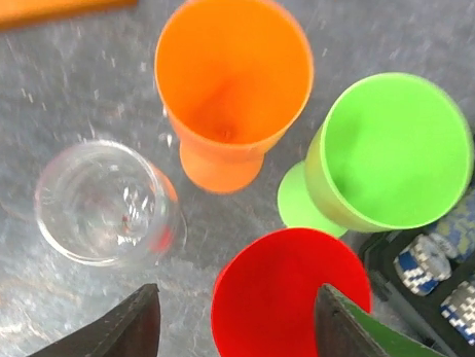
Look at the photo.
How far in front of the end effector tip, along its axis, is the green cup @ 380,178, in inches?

Approx. 6.2 in.

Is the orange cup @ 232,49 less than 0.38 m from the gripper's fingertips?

Yes.

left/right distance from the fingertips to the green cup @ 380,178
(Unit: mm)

Right 102 mm.

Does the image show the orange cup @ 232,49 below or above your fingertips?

Above.

